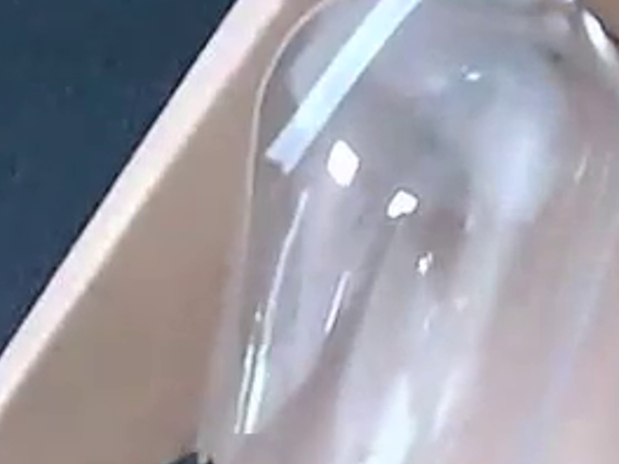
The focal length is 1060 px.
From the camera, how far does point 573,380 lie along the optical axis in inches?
6.29

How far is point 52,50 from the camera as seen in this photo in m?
0.226

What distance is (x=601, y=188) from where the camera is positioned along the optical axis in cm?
15.4

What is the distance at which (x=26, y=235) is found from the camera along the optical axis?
228mm

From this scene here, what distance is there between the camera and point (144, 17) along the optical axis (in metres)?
0.214

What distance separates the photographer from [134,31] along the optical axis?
8.45 inches

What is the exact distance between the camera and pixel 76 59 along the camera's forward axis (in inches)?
8.77

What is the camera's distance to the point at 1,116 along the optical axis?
0.767 ft
